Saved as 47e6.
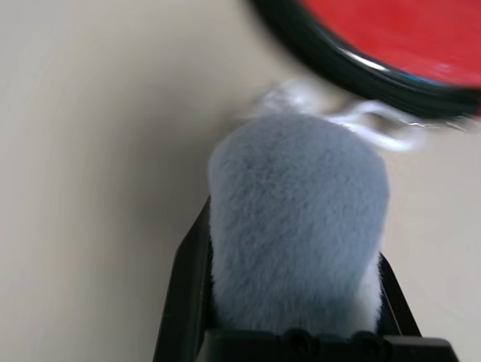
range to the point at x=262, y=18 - 0.16 m
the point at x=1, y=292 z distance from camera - 0.16 m
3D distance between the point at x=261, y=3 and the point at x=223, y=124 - 0.06 m
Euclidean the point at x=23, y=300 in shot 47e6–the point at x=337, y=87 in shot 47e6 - 0.18 m
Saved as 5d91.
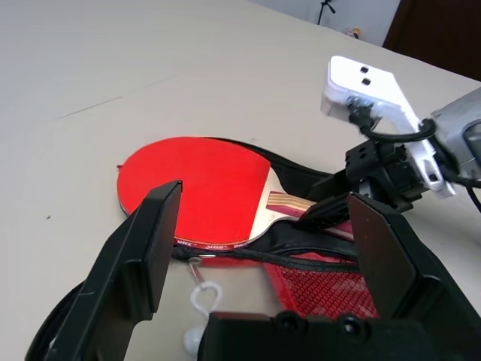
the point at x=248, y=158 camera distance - 0.35 m
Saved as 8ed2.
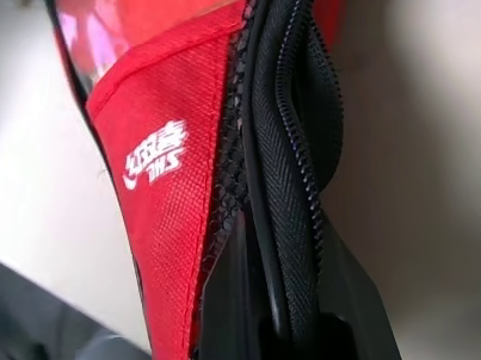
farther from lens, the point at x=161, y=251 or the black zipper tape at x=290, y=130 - the point at x=161, y=251
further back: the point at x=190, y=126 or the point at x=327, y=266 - the point at x=190, y=126
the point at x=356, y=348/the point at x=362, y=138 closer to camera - the point at x=356, y=348
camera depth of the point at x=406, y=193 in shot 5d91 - 0.24 m
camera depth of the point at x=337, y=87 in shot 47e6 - 0.16 m
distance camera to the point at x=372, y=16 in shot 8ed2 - 0.16 m
